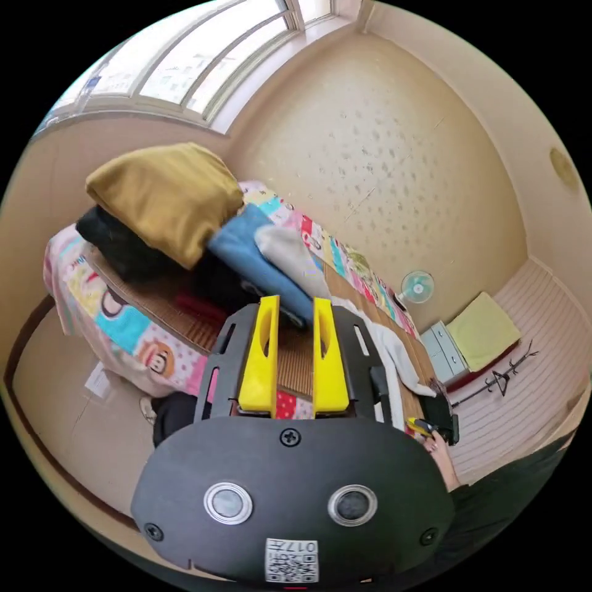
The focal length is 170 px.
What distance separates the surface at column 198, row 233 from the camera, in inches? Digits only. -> 10.5
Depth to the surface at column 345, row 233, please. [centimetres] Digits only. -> 200.8
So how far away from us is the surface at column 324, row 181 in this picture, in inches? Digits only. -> 65.7
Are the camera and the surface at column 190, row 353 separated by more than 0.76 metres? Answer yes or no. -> No
